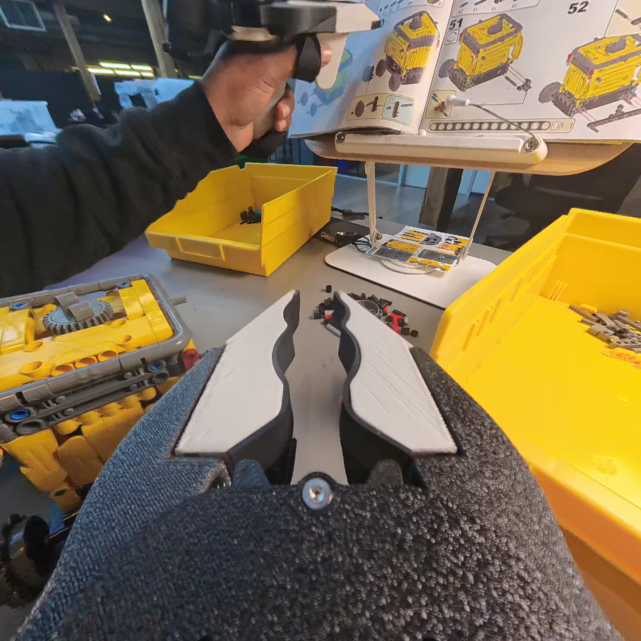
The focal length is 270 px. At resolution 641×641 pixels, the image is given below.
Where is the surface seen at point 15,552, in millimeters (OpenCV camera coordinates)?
(-138, 105, 122)

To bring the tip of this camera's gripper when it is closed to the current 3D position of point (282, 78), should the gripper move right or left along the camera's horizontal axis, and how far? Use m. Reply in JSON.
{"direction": "left", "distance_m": 0.035}

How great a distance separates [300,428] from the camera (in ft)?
0.670

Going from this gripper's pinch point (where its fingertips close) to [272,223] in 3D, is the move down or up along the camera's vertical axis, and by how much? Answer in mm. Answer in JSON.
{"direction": "up", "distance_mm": 114}

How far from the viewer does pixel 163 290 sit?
0.560 ft

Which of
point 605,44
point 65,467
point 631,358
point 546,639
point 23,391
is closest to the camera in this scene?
point 546,639

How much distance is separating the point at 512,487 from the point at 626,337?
0.335 m

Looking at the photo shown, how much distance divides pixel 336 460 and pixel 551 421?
0.165 m

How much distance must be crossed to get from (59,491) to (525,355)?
0.352 metres

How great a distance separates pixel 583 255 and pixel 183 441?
407 millimetres

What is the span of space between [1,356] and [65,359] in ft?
0.088

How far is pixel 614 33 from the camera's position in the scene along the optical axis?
0.204 metres

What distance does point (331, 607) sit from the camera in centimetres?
3.9

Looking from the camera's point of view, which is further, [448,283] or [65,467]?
[448,283]

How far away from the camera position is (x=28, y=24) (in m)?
3.994

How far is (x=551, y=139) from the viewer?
0.754 feet

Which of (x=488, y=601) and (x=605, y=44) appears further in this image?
(x=605, y=44)

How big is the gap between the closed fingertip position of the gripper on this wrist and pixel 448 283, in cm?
27.5

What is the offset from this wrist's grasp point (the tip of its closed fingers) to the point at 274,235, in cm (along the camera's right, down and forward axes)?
(-6.3, -10.2, 21.5)

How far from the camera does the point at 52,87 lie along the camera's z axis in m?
3.908

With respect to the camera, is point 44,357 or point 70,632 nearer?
point 70,632

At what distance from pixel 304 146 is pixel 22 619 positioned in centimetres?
569.8

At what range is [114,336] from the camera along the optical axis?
13.0 cm

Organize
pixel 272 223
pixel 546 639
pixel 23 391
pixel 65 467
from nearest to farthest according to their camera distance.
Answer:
pixel 546 639
pixel 23 391
pixel 65 467
pixel 272 223

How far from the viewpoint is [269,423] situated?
6.9 centimetres

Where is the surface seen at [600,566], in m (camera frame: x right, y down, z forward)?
(0.146, 0.128, 0.140)

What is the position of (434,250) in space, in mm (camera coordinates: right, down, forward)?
(181, -111, 427)
